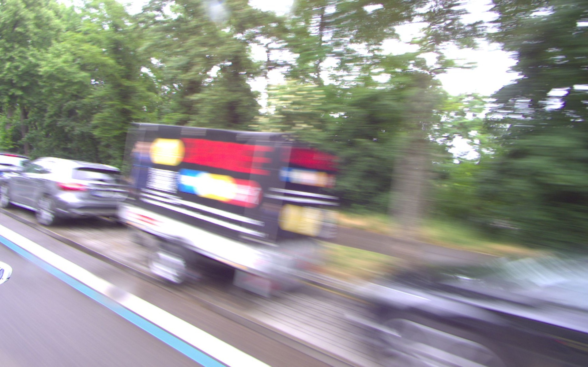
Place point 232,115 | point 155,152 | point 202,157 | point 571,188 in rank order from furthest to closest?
point 232,115
point 571,188
point 155,152
point 202,157

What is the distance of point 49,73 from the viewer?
17.9 metres

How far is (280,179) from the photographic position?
12.0 feet

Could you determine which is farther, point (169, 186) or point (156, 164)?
point (156, 164)

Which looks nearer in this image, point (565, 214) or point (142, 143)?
point (142, 143)

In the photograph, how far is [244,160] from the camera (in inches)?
148

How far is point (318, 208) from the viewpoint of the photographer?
4.53 m

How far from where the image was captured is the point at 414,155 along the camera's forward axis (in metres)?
5.54

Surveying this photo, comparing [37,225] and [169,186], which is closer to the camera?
[169,186]

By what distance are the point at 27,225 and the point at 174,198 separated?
14.6 ft

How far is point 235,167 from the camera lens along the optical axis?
3.78 meters

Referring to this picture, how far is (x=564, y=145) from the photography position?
7.76 meters

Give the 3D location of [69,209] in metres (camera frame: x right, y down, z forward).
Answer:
(-4.82, 0.37, 6.45)

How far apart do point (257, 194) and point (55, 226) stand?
19.1 feet

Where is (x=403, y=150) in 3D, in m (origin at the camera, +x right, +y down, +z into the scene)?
(4.19, -1.54, 11.73)

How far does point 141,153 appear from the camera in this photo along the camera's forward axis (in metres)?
4.99

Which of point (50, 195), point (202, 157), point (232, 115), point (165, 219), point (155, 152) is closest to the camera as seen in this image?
point (202, 157)

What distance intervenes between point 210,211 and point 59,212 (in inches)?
179

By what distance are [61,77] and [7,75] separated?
260 cm

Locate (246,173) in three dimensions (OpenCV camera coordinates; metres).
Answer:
(-0.61, -0.22, 3.77)

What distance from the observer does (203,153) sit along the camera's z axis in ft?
13.8

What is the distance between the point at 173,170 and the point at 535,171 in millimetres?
8939

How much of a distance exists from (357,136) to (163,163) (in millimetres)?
10647
